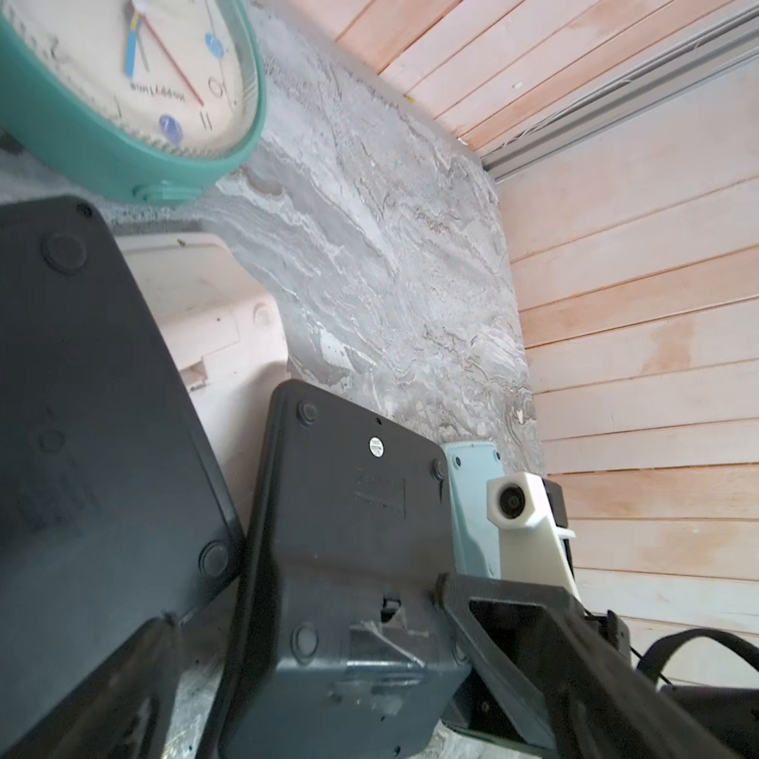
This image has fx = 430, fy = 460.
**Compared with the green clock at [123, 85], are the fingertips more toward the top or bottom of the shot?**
The fingertips are closer to the bottom edge than the green clock at [123, 85].

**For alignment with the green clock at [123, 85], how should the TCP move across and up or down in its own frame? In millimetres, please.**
Go 85 millimetres to the left and 110 millimetres up.

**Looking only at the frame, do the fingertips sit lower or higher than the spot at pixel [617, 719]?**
In the frame, the fingertips appear higher than the spot at pixel [617, 719].

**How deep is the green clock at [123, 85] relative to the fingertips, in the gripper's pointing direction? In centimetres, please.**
12.2 centimetres.

